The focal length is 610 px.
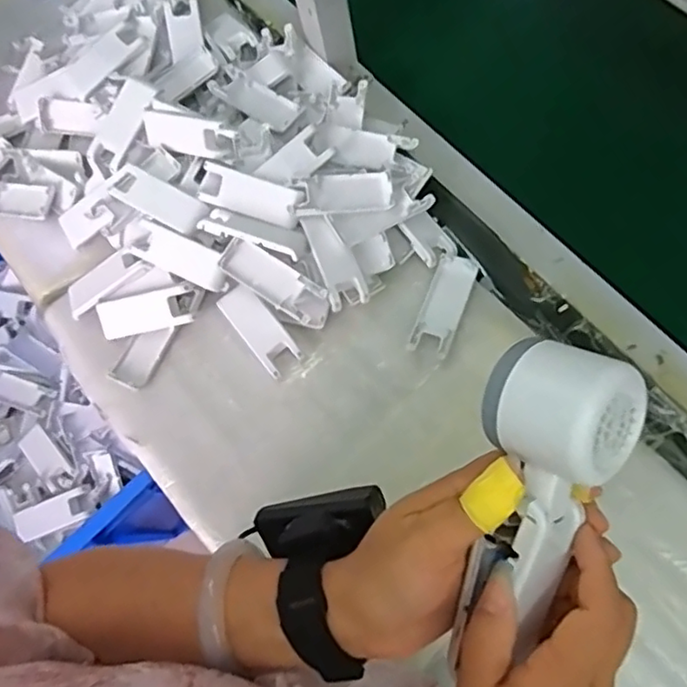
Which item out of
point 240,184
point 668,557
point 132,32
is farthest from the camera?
point 132,32

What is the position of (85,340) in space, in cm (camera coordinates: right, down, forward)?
(-26.7, -0.3, 63.2)

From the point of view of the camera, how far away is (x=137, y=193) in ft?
1.997

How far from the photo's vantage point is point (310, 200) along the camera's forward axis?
58.7cm

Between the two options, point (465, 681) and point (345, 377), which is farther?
point (345, 377)

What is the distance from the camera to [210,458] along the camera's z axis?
576mm

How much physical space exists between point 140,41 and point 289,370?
1.343 feet

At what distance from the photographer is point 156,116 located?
622 mm

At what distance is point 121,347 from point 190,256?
0.117 metres

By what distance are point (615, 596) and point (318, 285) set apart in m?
0.376

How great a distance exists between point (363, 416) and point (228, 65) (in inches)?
16.10

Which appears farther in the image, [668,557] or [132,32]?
[132,32]

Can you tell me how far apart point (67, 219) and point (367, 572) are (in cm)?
52.9

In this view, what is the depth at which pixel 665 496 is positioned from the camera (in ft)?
1.694

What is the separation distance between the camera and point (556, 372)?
267mm

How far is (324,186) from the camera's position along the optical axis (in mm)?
594

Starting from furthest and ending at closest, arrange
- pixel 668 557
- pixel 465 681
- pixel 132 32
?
pixel 132 32 → pixel 668 557 → pixel 465 681

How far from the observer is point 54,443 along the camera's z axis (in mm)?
756

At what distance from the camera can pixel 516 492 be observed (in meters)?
0.276

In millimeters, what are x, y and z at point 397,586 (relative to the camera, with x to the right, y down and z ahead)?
(25, 111, 278)

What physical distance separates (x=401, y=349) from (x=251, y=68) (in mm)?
351

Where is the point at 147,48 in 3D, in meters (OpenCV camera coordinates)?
(-0.218, -0.329, 0.679)
